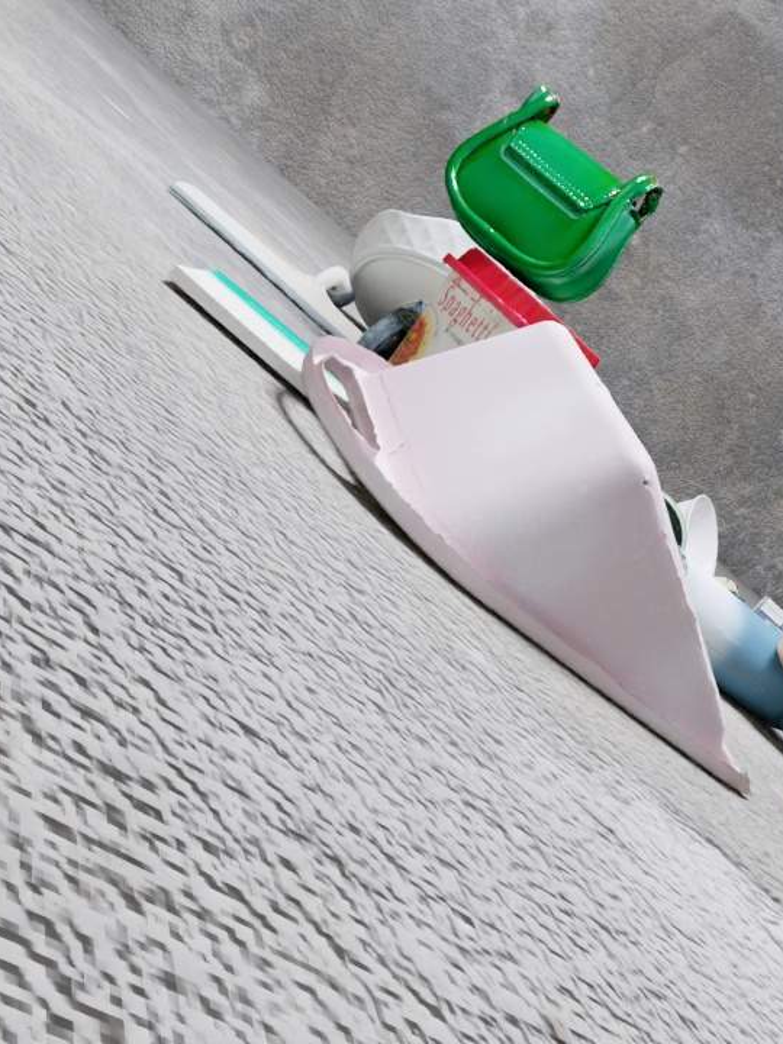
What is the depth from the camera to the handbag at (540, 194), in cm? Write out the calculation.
Opposite edges: (460, 144), (612, 270)
Actual size across the view ≈ 14.0 cm
Apparent size = sqrt((612 - 460)^2 + (270 - 144)^2) = 197 px
Focal length ≈ 1330 px
Depth = focal length * actual size / apparent size = 1330 * 14.0 / 197 = 94.5 cm
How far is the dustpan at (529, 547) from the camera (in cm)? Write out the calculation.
Opposite edges: (428, 358), (744, 795)
Actual size across the view ≈ 28.4 cm
Apparent size = sqrt((744 - 428)^2 + (795 - 358)^2) = 539 px
Depth = focal length * actual size / apparent size = 1330 * 28.4 / 539 = 70.1 cm
